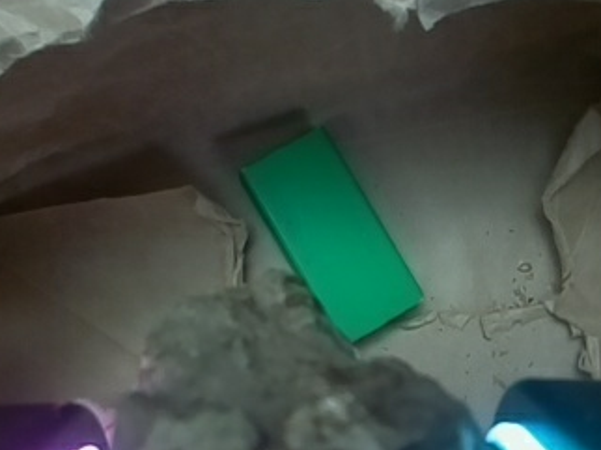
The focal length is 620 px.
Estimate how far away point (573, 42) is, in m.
0.20
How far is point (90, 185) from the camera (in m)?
0.21
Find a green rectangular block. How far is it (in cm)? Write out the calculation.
Position in the image: (331, 234)
Edges: (284, 255), (371, 204)
Span in the image = sqrt((371 - 284)^2 + (255 - 204)^2) = 101 px
Real span ≈ 3.1 cm
Distance from the camera = focal length * real span / span in the image = 620 * 3.1 / 101 = 19.0 cm
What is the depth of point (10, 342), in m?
0.20
